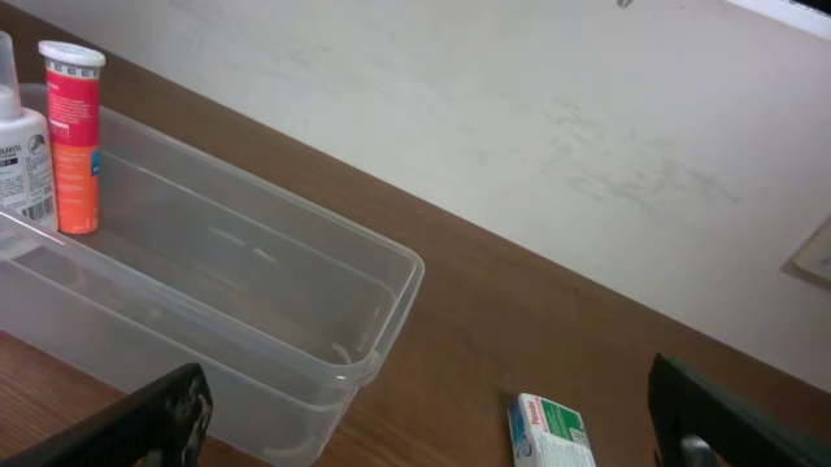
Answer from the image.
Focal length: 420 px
If the robot was trying to centre the white cap at pixel (65,52), did its aim overshoot to the right? yes
If the gripper shifted slightly right, as seen from its camera, would its distance to the white cap at pixel (65,52) become larger or smaller? larger
If someone blew on the white bottle at pixel (27,180) from the side facing the middle of the photo, which way would it drift in the image, left or right? left
